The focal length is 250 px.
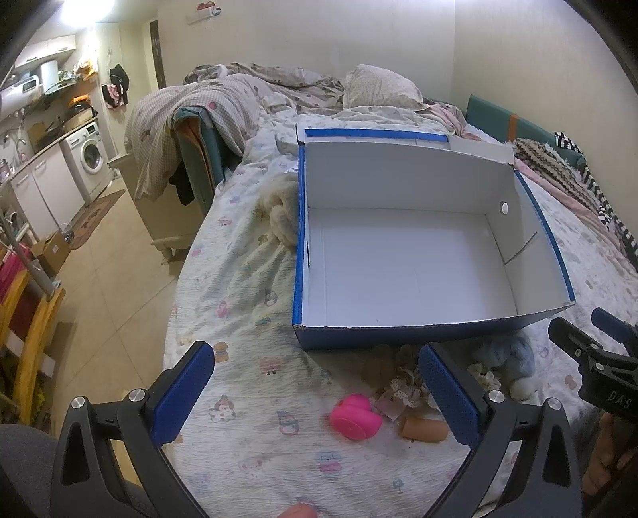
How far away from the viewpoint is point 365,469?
0.17 metres

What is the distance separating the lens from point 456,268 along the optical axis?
32.2cm

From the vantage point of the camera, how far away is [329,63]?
1173 millimetres

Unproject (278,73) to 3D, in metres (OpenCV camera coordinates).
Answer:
(-0.233, -1.191, 1.116)

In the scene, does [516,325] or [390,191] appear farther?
[390,191]

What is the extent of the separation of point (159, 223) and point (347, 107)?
39.72 inches

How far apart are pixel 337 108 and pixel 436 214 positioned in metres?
1.04

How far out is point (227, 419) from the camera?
0.21m

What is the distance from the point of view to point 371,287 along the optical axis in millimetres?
314

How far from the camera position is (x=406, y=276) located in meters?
0.32

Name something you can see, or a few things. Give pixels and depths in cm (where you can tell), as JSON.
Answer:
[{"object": "light blue plush", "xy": [508, 354], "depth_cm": 20.3}, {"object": "tiled floor", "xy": [119, 287], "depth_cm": 96.9}, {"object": "pillow", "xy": [379, 90], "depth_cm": 93.9}, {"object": "pink toy", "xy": [356, 415], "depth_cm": 19.2}, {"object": "washing machine", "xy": [90, 156]}, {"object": "cream plush", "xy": [281, 215], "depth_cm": 35.2}]

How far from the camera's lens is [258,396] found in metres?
0.23

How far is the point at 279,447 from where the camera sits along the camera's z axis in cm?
19.4

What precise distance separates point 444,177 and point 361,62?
1.52 metres

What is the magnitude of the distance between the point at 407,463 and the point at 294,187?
390 millimetres

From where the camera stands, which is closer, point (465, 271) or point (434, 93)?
point (465, 271)

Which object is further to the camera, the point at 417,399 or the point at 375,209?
the point at 375,209

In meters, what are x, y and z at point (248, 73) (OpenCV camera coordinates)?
(-0.413, -1.199, 1.088)
